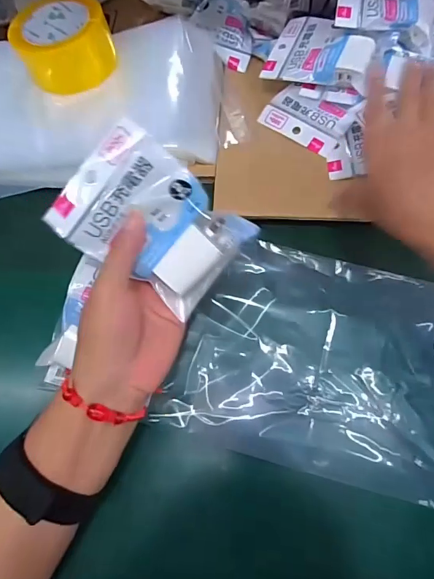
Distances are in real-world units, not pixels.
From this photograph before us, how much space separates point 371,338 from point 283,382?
9.2 cm

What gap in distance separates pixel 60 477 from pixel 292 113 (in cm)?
41.5

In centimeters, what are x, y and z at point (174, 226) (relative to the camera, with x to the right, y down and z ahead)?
(-3.0, -4.5, 27.8)

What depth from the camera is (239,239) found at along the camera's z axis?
28.9 cm

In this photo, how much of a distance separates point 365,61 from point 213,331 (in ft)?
1.095

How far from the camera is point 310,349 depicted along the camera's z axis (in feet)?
1.210

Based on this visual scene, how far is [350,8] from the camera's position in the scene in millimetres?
408

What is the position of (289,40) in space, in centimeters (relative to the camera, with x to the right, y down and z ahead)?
(8.8, -30.2, 45.5)

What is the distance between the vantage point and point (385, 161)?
11.49 inches

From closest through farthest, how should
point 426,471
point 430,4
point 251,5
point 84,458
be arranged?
point 84,458
point 426,471
point 430,4
point 251,5

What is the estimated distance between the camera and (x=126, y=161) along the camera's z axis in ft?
0.871

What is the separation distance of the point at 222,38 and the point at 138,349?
427 millimetres

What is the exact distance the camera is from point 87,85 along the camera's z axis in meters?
0.461

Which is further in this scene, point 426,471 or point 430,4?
point 430,4

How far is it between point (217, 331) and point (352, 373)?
12.6cm

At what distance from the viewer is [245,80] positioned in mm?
486

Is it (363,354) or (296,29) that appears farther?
(296,29)

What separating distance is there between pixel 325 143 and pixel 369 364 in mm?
241

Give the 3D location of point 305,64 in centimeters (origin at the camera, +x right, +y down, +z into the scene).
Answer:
(10.1, -25.8, 43.2)

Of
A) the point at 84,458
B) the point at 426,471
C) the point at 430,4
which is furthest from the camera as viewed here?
the point at 430,4

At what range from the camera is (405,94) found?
1.012 ft

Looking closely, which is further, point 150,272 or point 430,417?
point 430,417

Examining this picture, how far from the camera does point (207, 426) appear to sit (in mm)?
346
